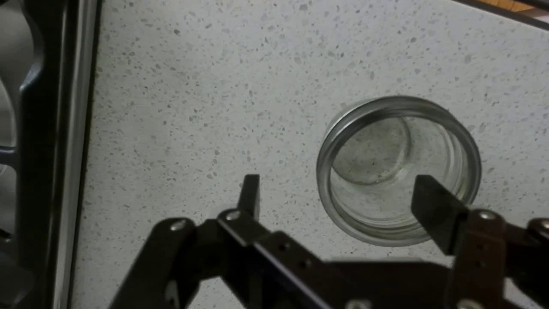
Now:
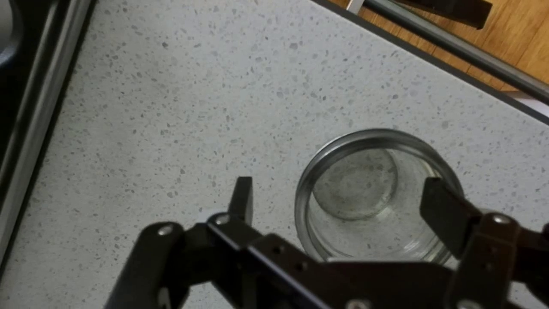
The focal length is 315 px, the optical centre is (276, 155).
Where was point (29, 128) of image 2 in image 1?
[68, 137]
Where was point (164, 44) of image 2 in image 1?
[176, 31]
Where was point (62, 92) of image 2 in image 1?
[89, 97]
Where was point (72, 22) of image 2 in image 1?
[84, 26]
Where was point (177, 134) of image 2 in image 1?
[205, 117]
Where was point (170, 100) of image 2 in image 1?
[193, 85]
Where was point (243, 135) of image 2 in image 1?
[269, 107]
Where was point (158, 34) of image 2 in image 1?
[168, 23]
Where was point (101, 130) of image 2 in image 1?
[133, 127]
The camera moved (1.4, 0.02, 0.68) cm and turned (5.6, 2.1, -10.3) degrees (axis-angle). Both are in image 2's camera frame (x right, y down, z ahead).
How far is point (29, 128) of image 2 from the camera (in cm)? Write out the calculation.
Same point in image 1: (68, 137)
Lens distortion: small
With the camera's turn undone = (68, 137) rotated by (-5.6, -2.1, 10.3) degrees = (57, 129)
Shift in x = 57 - 29 = 28 px
Pixels from centre = 57 - 276 = -219 px
Depth = (focal length * move right - pixels from centre * move ahead) / shift = (315 * 1.4 - (-219) * 0.68) / 28 = (441 - (-148.92)) / 28 = 589.92 / 28 = 21.1 cm
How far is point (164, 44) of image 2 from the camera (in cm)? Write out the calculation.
Same point in image 1: (176, 31)
Lens distortion: small
With the camera's turn undone = (176, 31) rotated by (-5.6, -2.1, 10.3) degrees = (188, 48)
Shift in x = 188 - 164 = 24 px
Pixels from centre = 188 - 276 = -88 px
Depth = (focal length * move right - pixels from centre * move ahead) / shift = (315 * 1.4 - (-88) * 0.68) / 24 = (441 - (-59.84)) / 24 = 500.84 / 24 = 20.9 cm
